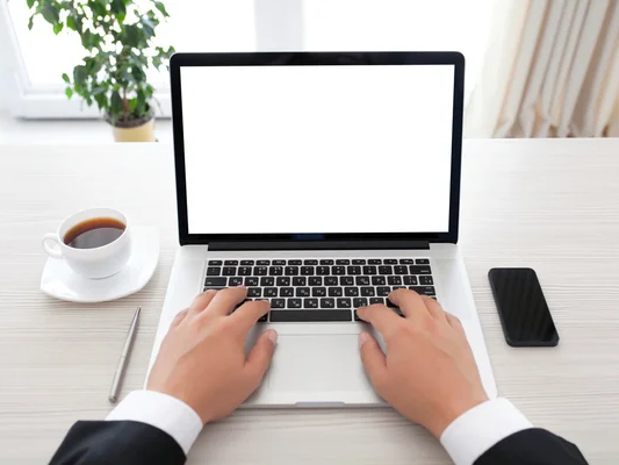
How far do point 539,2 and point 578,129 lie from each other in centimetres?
53

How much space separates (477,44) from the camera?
2013 mm

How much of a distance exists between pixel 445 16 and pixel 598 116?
0.62 meters

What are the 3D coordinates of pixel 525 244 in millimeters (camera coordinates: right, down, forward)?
(334, 19, 913)

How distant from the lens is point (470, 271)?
0.87 m

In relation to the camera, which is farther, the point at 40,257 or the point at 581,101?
the point at 581,101

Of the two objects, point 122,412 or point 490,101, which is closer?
point 122,412

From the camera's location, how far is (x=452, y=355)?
0.69 m

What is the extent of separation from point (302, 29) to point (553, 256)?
1.47 meters

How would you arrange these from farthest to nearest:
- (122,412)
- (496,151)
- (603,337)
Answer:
(496,151)
(603,337)
(122,412)

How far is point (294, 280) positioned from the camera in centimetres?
82

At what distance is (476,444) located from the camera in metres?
0.60

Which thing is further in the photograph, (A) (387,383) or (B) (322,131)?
(B) (322,131)

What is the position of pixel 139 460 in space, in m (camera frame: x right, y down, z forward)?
(-0.17, 0.23, 0.59)

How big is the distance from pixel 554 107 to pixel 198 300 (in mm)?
1634

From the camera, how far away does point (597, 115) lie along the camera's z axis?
200 centimetres

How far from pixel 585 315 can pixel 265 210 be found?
18.3 inches

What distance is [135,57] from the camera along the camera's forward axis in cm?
184

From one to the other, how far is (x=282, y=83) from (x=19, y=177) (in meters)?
0.53

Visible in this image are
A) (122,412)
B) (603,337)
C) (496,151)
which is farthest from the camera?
(496,151)

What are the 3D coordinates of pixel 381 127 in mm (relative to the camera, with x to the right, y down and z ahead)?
(101, -148, 834)

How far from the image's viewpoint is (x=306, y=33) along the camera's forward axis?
6.95 feet

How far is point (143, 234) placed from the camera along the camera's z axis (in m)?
0.92
